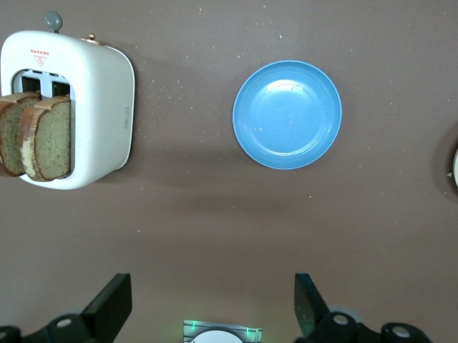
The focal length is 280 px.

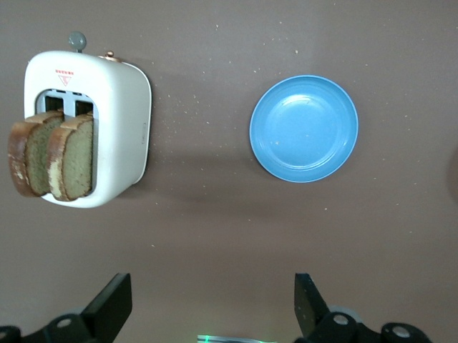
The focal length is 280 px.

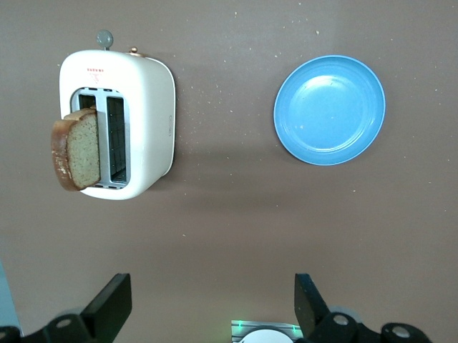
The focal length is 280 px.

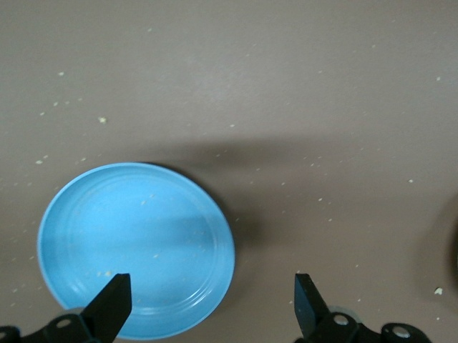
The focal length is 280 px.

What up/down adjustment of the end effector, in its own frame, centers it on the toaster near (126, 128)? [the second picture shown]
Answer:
Up 10.9 cm
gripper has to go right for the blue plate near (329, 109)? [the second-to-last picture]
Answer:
Yes
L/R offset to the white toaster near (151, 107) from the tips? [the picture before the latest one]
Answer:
Left 10.9 cm
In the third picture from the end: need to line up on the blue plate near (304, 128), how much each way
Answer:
Right 14.8 cm, then up 11.8 cm
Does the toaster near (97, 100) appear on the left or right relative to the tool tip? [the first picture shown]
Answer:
Left
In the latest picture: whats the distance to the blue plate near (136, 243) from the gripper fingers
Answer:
16.6 cm
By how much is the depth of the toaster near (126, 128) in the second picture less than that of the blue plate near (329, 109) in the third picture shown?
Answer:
10.0 cm
